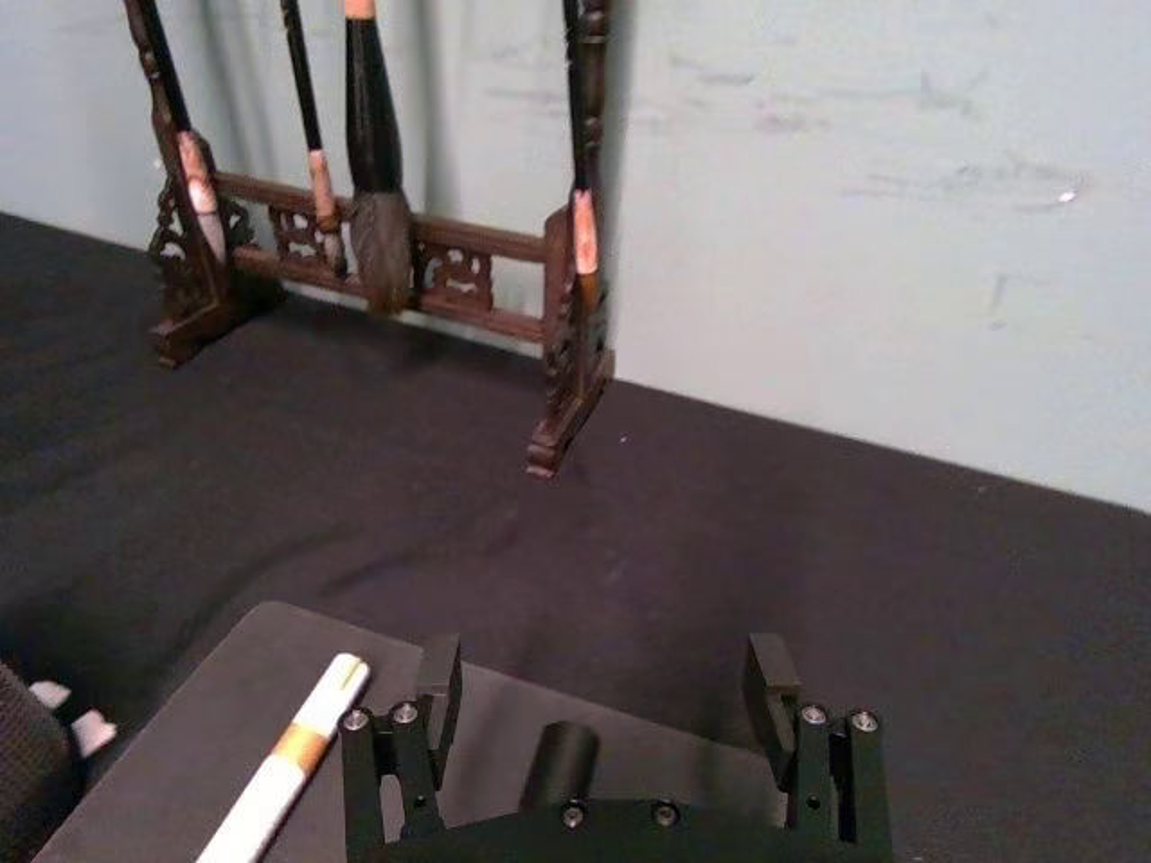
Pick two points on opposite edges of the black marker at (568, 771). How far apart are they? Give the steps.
Real size: about 2.0 cm
Edges: (533, 761), (592, 778)
Size in pixels = sqrt((592 - 533)^2 + (778 - 761)^2) = 61 px
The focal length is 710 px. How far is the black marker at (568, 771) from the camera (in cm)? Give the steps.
Distance from the camera = focal length * real size / size in pixels = 710 * 2.0 / 61 = 23.3 cm
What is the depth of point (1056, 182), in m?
0.287
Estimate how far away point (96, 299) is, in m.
0.495
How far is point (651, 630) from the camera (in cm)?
29.5
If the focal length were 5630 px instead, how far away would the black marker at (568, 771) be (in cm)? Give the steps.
Distance from the camera = focal length * real size / size in pixels = 5630 * 2.0 / 61 = 184.6 cm
